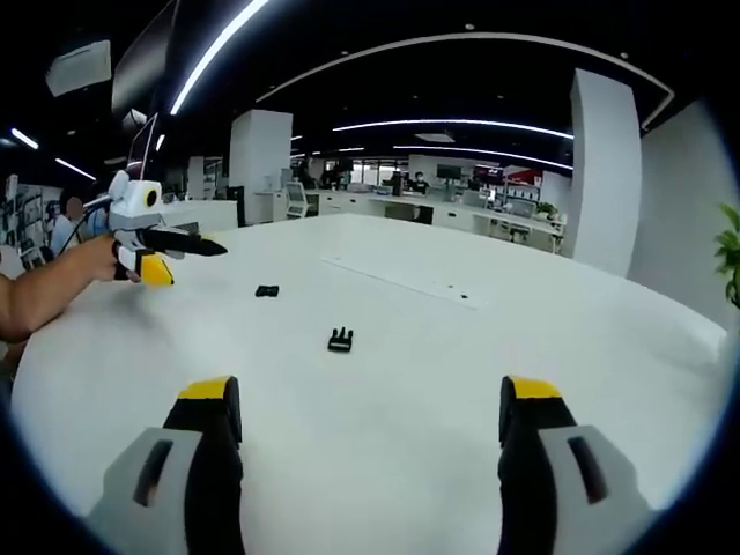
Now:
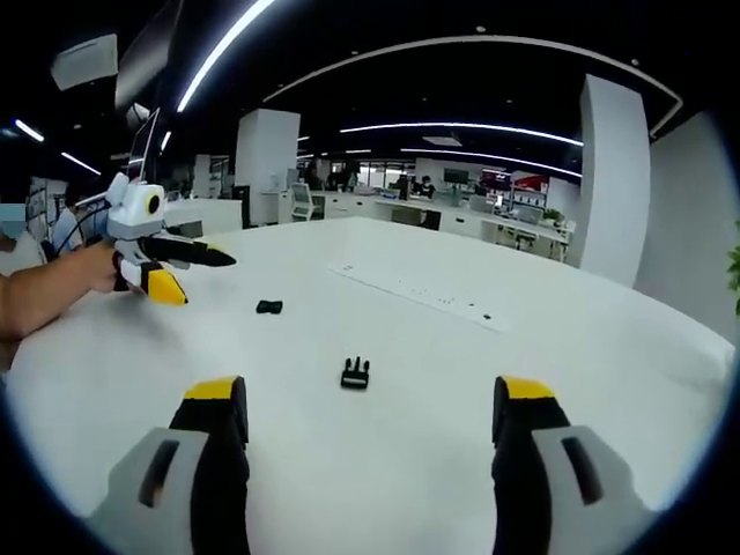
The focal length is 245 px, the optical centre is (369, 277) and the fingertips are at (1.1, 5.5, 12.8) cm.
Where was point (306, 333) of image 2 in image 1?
[299, 313]
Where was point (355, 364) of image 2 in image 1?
[340, 333]
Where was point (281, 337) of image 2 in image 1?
[277, 320]
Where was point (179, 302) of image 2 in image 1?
[167, 283]
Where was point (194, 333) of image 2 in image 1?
[192, 325]
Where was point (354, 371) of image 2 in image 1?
[339, 338]
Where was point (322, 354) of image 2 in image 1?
[314, 334]
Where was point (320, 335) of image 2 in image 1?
[312, 314]
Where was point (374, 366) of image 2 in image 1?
[357, 335]
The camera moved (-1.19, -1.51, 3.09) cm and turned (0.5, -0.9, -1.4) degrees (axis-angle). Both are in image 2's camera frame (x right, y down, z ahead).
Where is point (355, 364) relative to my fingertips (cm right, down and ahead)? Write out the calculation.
In image 1: (340, 333)
Lens distortion: too large to triangulate
Estimated depth ≈ 18.5 cm
Right of the camera ≈ -1.1 cm
Down from the camera ≈ 6.9 cm
Offset = (right, down, depth) - fingertips = (-1.1, 6.9, 18.5) - (1.1, 5.5, 12.8) = (-2.2, 1.4, 5.7) cm
Between the fingers? no
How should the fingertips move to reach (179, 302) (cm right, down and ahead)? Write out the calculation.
In image 1: (167, 283)
Lens distortion: too large to triangulate
Estimated depth ≈ 17.3 cm
Right of the camera ≈ -17.3 cm
Down from the camera ≈ 2.3 cm
Offset = (right, down, depth) - fingertips = (-17.3, 2.3, 17.3) - (1.1, 5.5, 12.8) = (-18.4, -3.2, 4.5) cm
Between the fingers? no
